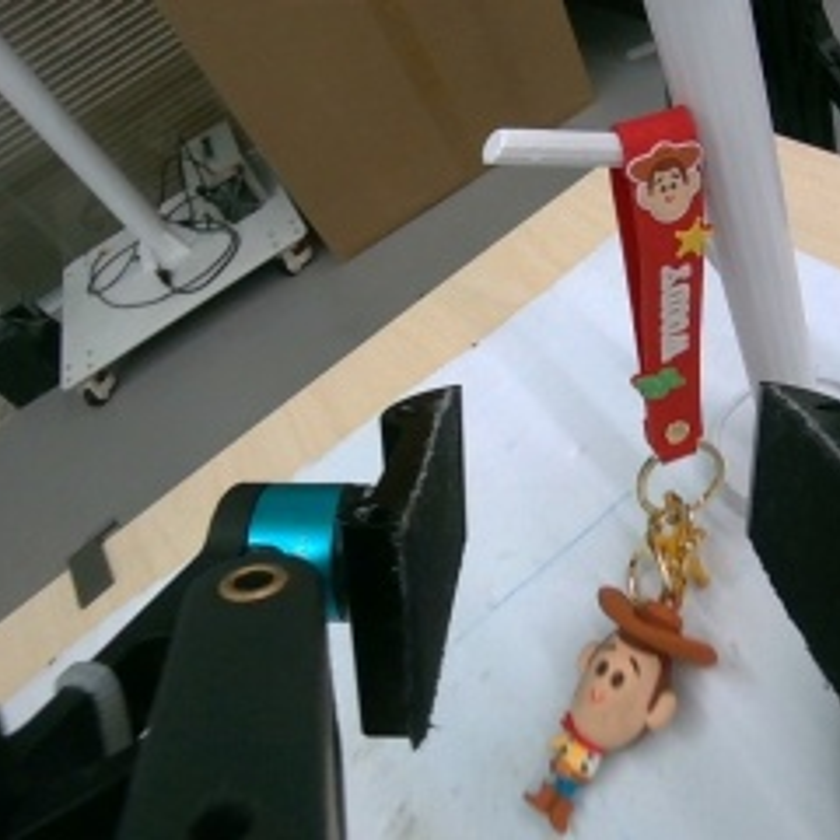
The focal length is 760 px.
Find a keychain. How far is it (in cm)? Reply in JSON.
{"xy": [621, 708], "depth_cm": 22.0}
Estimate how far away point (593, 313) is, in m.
0.362
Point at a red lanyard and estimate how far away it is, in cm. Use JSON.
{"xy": [659, 180], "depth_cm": 16.7}
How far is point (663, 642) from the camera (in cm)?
21.9
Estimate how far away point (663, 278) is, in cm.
18.3
